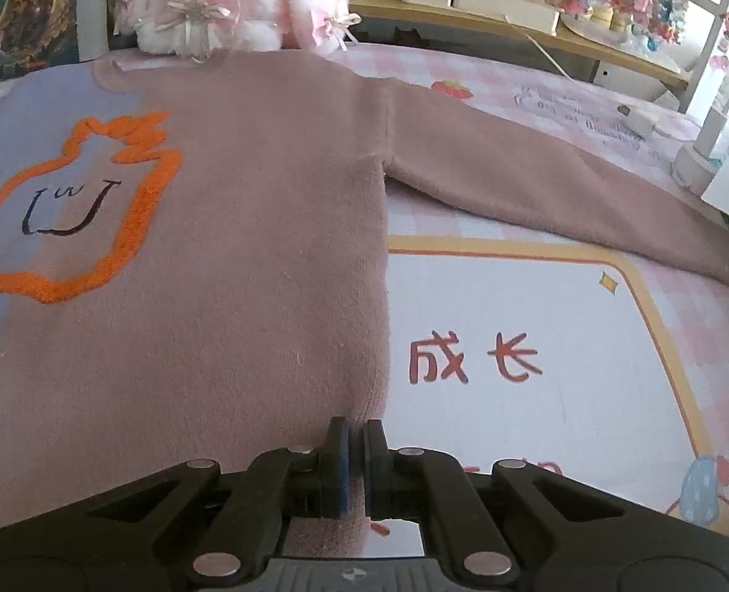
### Between point <449, 138> and point <231, 381>, what's the distance in millimetres?
about 221mm

### Estimate the camera's range to point <539, 512>. Answer in millimetres.
about 65mm

### Of point <449, 138> and point <344, 35>, is the latter farther from the camera? True or false?
true

